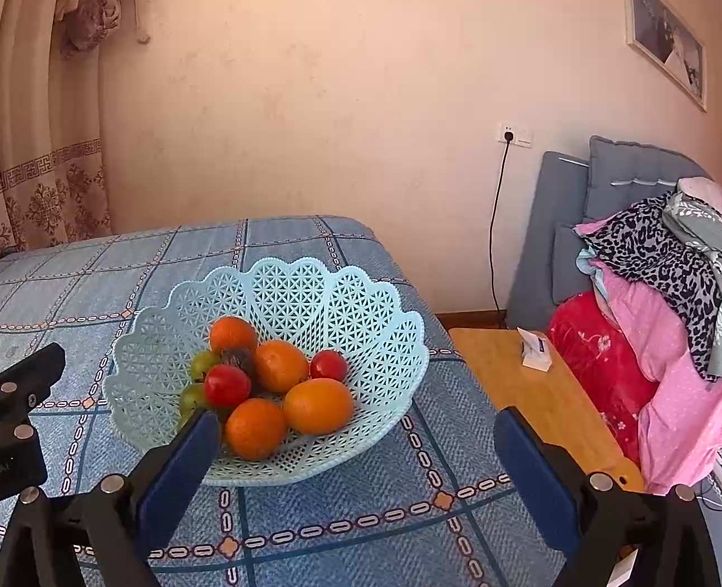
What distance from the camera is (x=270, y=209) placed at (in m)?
1.161

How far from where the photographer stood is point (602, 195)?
3.668ft

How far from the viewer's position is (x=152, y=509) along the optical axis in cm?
5.6

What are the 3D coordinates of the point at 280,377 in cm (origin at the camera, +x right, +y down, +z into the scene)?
(-5.4, 5.6, 22.1)

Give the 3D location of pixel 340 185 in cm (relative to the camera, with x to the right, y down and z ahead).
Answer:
(-7.1, -38.3, 116.9)

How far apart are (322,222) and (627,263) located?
3.664 feet

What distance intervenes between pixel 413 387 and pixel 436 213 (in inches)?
47.24

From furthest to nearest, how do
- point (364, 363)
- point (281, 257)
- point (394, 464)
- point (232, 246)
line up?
1. point (232, 246)
2. point (281, 257)
3. point (364, 363)
4. point (394, 464)

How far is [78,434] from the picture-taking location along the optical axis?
0.180 meters

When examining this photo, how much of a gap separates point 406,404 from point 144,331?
0.666 feet

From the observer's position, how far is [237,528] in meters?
0.146

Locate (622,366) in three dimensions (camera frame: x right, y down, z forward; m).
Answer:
(0.890, 0.229, 0.893)

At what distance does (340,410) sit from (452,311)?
142.7 cm

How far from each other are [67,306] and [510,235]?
5.003 ft

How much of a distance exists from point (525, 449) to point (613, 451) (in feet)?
3.071

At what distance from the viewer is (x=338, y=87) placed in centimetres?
99.7

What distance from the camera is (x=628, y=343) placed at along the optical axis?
905 mm

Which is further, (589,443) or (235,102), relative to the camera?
(235,102)

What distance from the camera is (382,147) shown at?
113.1cm

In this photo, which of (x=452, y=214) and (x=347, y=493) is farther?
(x=452, y=214)

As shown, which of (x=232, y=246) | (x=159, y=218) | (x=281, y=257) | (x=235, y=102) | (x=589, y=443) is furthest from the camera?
(x=159, y=218)

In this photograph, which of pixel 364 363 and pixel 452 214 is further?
pixel 452 214

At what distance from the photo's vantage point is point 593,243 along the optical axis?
3.578 ft
